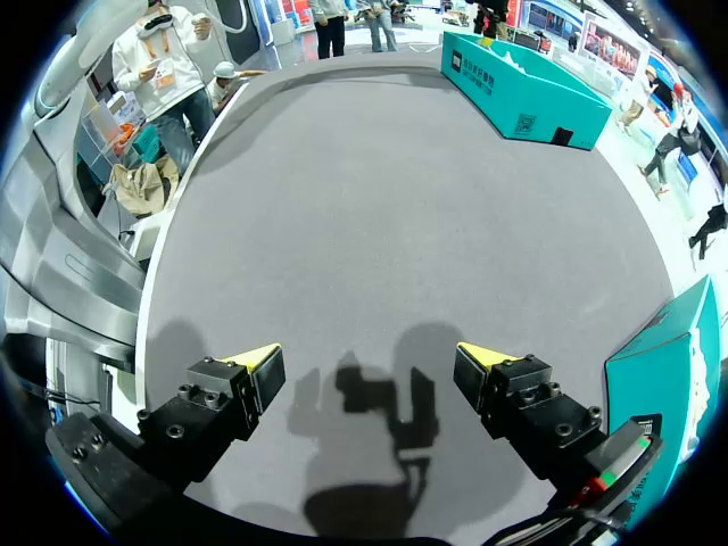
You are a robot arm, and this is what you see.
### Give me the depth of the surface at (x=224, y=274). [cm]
26.3cm

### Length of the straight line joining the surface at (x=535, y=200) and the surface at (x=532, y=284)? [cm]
13.8cm

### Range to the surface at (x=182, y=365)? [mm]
210mm

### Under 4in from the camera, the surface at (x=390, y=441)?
nope

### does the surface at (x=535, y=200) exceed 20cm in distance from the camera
yep

